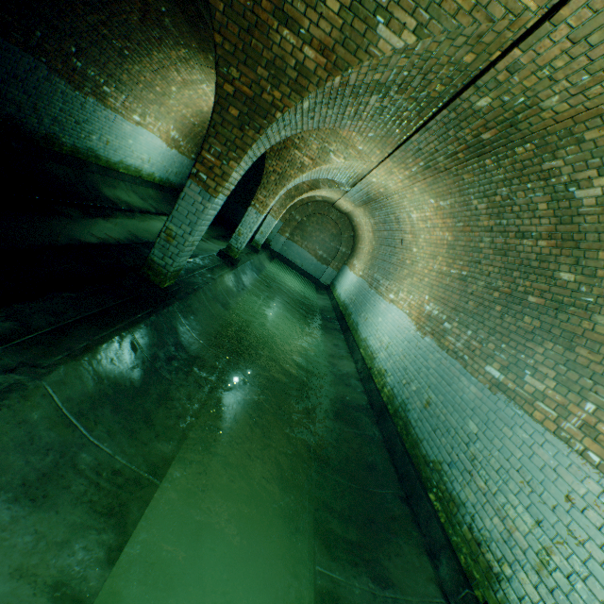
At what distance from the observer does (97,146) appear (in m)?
8.79

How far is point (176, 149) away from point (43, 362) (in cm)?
1260

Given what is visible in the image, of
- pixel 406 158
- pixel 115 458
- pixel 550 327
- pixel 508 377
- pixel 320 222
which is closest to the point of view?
pixel 115 458

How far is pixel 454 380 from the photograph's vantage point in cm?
479

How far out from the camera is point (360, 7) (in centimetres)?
280

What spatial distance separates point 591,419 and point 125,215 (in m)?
10.7

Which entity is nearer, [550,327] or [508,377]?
[550,327]

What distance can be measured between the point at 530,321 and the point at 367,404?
3.37 m

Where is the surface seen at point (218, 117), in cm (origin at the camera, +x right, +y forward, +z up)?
(-109, 393, 240)

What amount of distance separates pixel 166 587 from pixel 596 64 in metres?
4.84

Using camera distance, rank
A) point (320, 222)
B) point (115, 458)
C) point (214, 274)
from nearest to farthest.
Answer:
point (115, 458), point (214, 274), point (320, 222)

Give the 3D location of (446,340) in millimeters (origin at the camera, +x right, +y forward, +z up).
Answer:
(2650, 5523, -699)

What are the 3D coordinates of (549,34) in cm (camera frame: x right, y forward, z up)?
(178, 217, 192)

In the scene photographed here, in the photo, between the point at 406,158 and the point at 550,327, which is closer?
the point at 550,327

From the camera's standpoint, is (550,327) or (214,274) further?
(214,274)

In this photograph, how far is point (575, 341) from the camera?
3.34 metres

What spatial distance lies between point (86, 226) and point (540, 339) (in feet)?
28.0

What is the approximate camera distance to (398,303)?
831cm

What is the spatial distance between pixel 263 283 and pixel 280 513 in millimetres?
8823

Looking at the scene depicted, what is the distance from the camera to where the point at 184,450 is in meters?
3.23

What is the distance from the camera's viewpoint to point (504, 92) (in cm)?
288

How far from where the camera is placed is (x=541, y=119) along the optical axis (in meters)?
2.88

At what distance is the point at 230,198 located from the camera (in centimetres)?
1869
